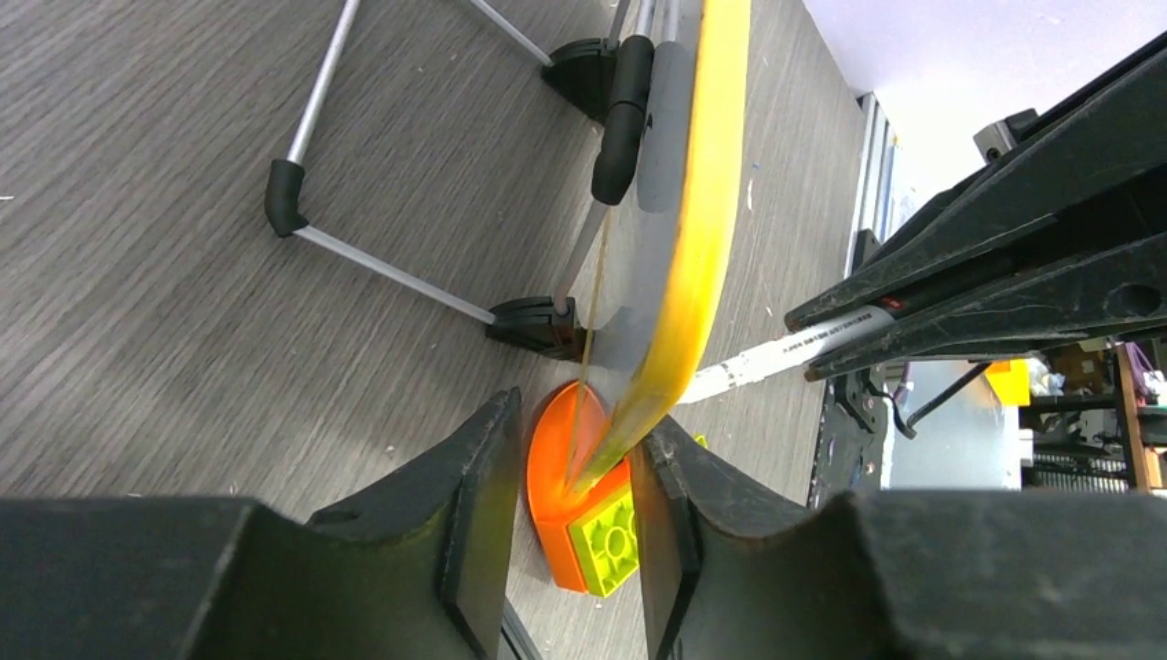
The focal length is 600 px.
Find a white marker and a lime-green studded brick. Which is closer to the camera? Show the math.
White marker: pixel (783, 354), depth ≈ 17.6 cm
Lime-green studded brick: pixel (602, 530), depth ≈ 24.9 cm
Depths: 17.6 < 24.9
Closer: white marker
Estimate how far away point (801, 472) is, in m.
0.438
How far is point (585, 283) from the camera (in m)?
0.308
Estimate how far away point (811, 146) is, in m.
0.545
